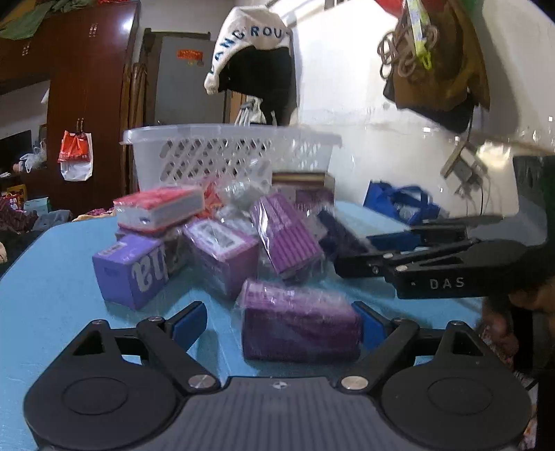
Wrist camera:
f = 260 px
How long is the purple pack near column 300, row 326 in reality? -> It measures roughly 2.3 inches.
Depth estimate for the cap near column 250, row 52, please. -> The depth is 43.7 inches.
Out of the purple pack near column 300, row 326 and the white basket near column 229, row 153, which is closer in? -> Should be the purple pack.
